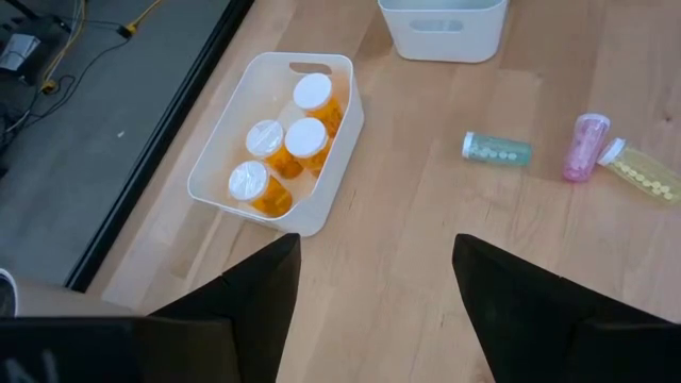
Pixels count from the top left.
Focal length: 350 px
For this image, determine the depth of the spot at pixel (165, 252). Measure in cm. 44.9 cm
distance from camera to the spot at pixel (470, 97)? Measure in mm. 404 mm
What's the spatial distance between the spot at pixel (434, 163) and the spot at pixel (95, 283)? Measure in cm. 47.1 cm
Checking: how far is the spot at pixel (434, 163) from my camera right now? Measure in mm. 385 mm
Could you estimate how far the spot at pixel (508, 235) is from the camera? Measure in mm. 332 mm
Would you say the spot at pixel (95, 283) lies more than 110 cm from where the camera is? no
